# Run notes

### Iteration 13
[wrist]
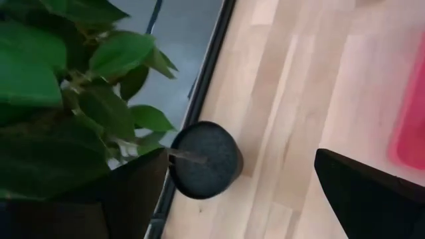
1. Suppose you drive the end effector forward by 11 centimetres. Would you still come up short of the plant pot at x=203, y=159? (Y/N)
Y.

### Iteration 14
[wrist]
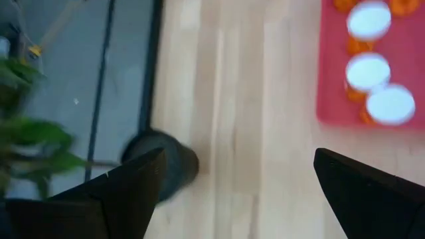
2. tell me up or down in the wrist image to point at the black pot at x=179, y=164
Down.
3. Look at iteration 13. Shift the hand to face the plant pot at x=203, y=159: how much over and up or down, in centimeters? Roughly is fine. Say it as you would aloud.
Left three centimetres, down twelve centimetres.
